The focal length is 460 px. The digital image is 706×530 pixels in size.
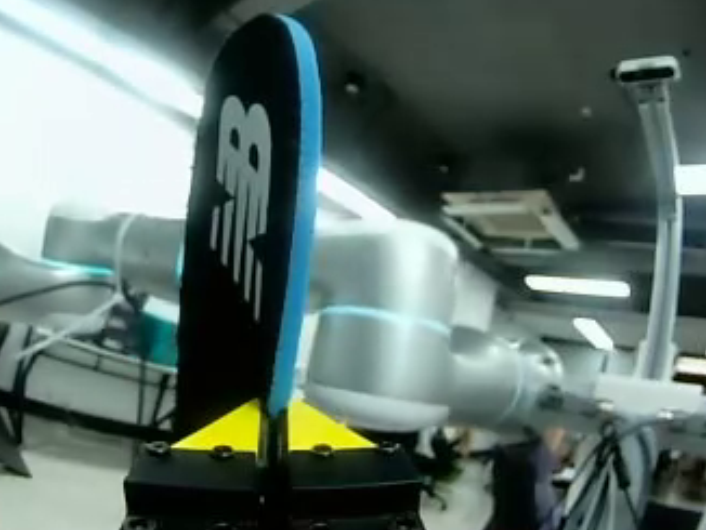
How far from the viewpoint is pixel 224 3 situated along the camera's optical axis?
2555mm

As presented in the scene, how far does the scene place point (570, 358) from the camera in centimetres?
594.4

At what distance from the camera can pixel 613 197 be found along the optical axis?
372.5 cm

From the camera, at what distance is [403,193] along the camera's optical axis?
14.023ft

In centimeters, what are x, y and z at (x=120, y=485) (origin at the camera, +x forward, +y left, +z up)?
(218.1, 128.0, -132.2)

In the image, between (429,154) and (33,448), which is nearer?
(33,448)

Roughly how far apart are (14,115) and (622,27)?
12.509 feet

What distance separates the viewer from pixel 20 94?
224.8cm

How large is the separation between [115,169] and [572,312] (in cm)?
540.7

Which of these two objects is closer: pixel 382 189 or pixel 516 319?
pixel 382 189

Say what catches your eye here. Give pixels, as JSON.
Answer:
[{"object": "insole", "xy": [237, 206]}]

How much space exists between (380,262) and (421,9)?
8.760 ft

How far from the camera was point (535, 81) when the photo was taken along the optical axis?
2785 millimetres

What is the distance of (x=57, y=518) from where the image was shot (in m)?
1.542

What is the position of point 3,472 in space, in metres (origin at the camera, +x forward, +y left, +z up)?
(1.619, 1.675, -1.110)

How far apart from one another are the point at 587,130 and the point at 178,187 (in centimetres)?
311.9

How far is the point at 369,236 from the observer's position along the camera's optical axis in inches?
16.02
